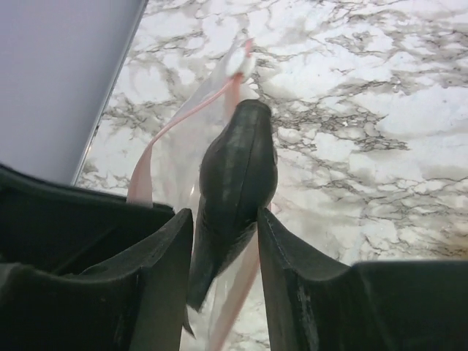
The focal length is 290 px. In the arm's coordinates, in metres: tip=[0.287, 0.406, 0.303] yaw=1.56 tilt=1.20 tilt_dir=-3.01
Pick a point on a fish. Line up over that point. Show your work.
Fish: at (238, 180)
Where the gripper would land: (224, 215)
Offset right in the image ~ 0.010 m
Offset up in the image ~ 0.015 m
Image right, in the arm's axes = (cos(yaw), sin(yaw)) = (cos(1.56), sin(1.56)) = (0.011, 1.000)
Image up, in the arm's axes = (-sin(yaw), cos(yaw)) = (-1.000, 0.011)
Move = offset right * image right + offset up * image up = 0.010 * (0.011, 1.000) + 0.015 * (-1.000, 0.011) = (-0.015, 0.010) m
New position = tip + move = (0.287, 0.406) + (-0.015, 0.010) = (0.272, 0.416) m
Length of the move = sqrt((-0.015)**2 + 0.010**2) = 0.018 m
Lined up to begin with (within 0.02 m)? 0.018 < 0.02, so yes
